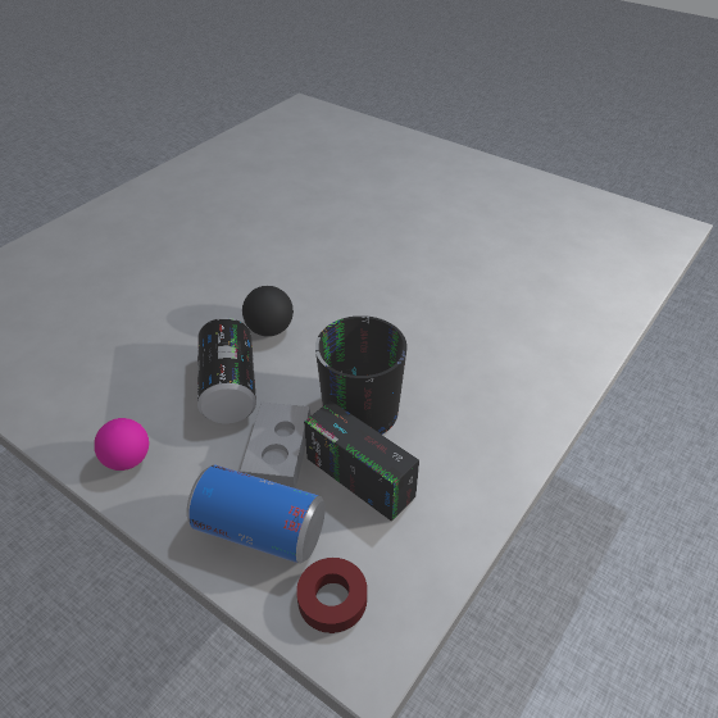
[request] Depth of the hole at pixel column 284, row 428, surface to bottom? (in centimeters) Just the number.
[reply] 1.1
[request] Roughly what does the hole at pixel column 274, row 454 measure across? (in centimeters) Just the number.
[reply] 2.9
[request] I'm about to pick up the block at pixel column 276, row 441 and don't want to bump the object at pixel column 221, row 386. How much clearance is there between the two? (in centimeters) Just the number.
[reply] 0.5
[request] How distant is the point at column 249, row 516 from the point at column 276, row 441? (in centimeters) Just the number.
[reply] 11.9
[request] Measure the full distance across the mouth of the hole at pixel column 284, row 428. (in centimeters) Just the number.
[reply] 2.3
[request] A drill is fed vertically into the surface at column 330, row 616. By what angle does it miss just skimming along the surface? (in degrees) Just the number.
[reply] 89
